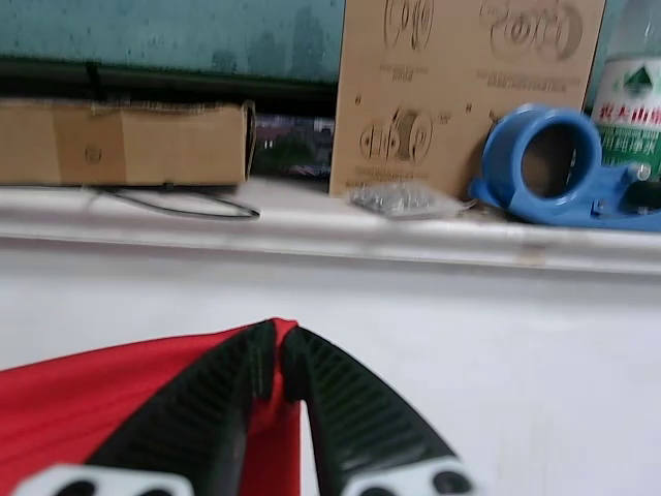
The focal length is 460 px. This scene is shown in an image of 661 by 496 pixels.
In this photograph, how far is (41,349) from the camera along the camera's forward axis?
33.9 centimetres

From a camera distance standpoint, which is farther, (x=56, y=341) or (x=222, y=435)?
(x=56, y=341)

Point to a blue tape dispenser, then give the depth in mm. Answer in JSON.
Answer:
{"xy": [563, 166], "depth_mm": 371}

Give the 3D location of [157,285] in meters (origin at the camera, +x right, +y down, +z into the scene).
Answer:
(-0.130, 0.027, 0.336)

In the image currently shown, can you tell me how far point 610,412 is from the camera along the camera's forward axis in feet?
1.308

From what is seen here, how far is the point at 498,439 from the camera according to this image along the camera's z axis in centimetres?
39.3

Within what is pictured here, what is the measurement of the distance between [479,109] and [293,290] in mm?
210

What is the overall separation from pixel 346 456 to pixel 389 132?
0.327 meters

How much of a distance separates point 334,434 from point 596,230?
0.330 metres

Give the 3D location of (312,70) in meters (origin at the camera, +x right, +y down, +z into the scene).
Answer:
(-0.040, -0.275, 0.724)

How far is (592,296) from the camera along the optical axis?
36.8cm

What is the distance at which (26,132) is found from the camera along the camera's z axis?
0.294m

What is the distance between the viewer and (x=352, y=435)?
88mm

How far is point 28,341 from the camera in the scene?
0.337 metres

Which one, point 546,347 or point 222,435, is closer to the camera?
point 222,435

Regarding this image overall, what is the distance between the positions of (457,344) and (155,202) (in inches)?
9.78

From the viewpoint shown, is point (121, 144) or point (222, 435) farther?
point (121, 144)

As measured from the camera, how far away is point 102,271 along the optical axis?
0.330 meters
